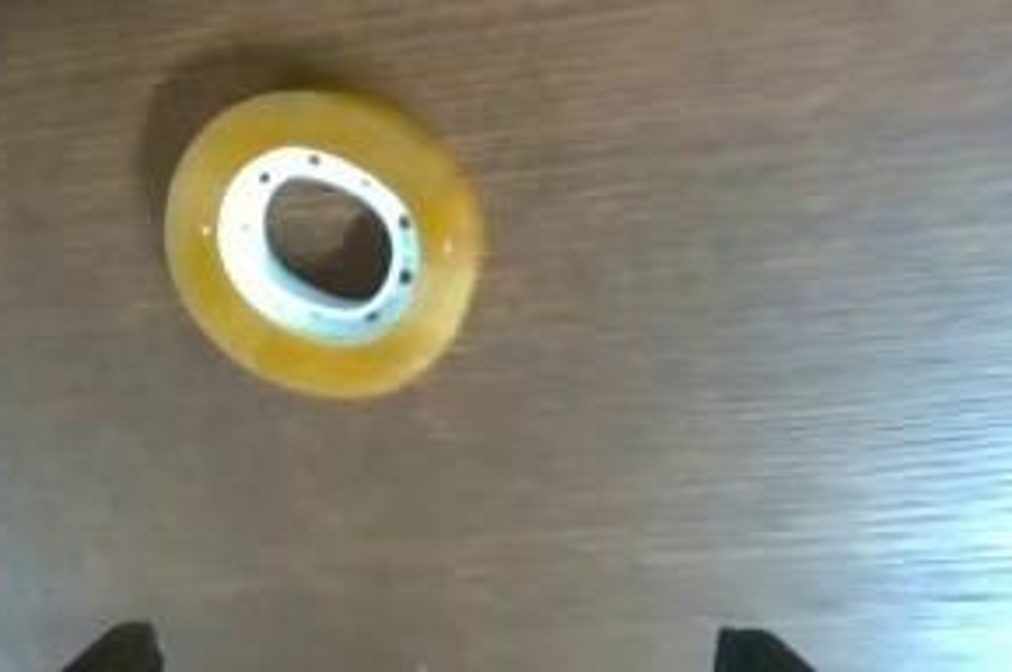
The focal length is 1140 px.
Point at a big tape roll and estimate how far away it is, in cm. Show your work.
Pixel: (334, 348)
Opposite edges: (168, 190), (470, 291)
Size in the image = √((470 − 168)² + (291 − 190)²) = 318 px
Real size ≈ 5.8 cm
Distance from the camera = focal length × real size / size in the image = 1140 × 5.8 / 318 = 20.8 cm
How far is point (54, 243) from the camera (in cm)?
22.7
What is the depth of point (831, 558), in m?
0.22
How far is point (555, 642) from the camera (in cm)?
23.1
